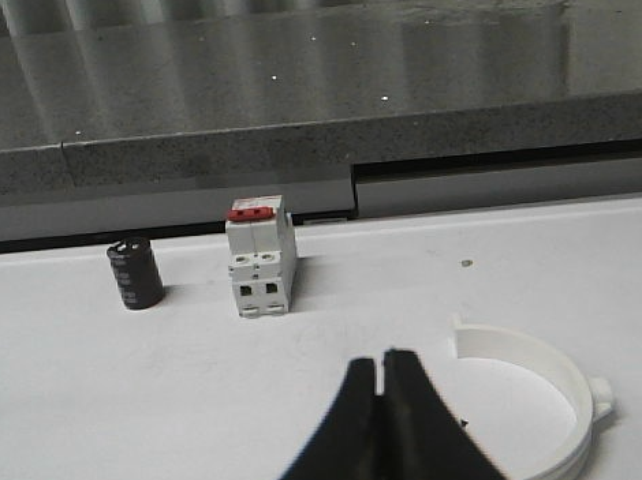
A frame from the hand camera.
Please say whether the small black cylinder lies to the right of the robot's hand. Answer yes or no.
no
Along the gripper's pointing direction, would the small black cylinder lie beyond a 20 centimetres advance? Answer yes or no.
yes
